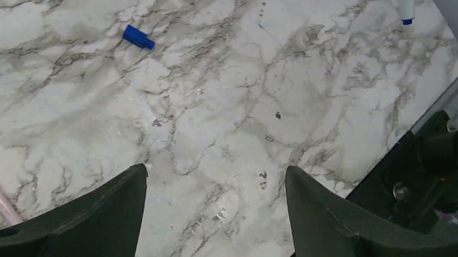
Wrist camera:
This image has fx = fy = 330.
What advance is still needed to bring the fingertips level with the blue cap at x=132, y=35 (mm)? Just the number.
216
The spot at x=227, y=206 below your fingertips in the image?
yes
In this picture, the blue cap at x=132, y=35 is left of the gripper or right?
left
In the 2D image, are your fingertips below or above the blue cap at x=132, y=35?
below
